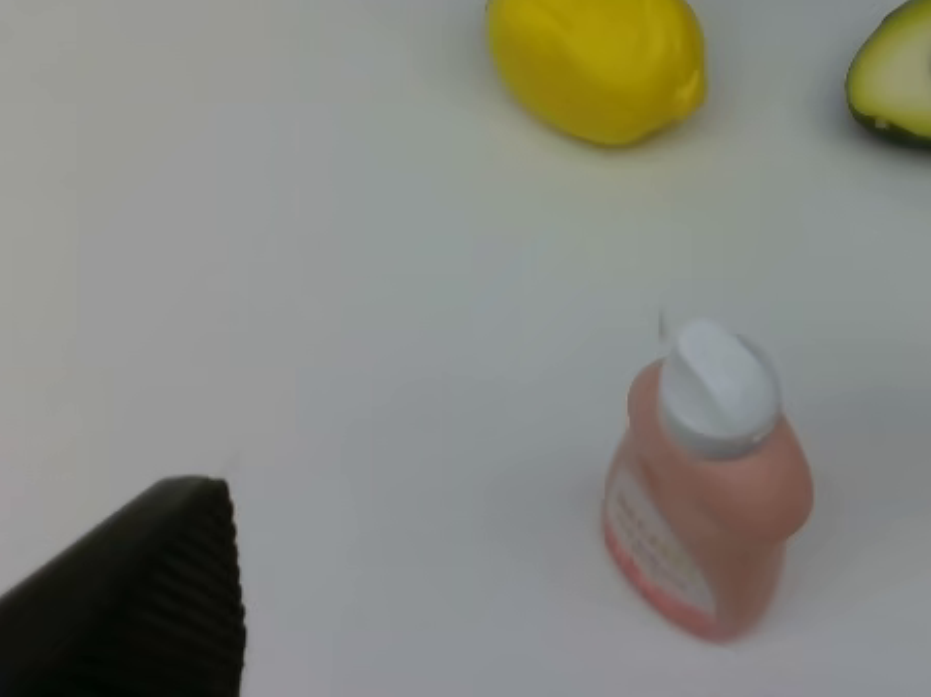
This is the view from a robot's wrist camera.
Q: Sweeping your eyes across from the left edge, would the pink bottle at (709, 485) be seen before or after the midpoint?
A: After
Q: Which side border of the image, right or left, has more space between it and the pink bottle at (709, 485)?
A: Left
